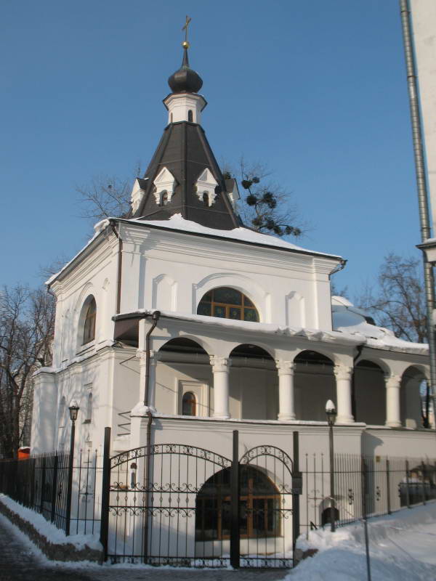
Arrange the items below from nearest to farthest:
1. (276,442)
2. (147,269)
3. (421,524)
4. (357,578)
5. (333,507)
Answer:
(357,578) < (333,507) < (421,524) < (276,442) < (147,269)

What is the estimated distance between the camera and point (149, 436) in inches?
566

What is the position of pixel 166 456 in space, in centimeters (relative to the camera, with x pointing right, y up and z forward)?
(-115, -367, 1462)

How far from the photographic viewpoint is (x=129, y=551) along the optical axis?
13.4m

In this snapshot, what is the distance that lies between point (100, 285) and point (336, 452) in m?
8.43

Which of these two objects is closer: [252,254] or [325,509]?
[325,509]

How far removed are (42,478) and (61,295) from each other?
10268 millimetres

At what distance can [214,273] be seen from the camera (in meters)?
19.8

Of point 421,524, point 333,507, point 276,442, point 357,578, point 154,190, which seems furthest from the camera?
point 154,190

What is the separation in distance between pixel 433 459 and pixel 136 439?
8.19 meters

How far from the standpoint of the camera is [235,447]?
1142cm

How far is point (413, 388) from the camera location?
24.5 meters

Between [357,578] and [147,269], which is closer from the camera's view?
[357,578]

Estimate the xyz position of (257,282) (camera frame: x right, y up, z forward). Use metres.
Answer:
(1.22, 0.24, 20.38)

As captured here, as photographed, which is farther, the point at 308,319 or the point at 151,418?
the point at 308,319

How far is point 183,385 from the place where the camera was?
1891 centimetres

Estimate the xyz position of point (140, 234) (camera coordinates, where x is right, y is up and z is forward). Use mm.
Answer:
(-2198, 1599, 18766)

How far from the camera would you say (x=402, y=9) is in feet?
24.6

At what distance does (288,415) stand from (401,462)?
3.06 meters

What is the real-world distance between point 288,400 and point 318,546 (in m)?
6.85

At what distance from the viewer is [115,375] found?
1750cm

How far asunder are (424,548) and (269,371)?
10.1m

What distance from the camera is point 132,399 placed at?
17.5 meters
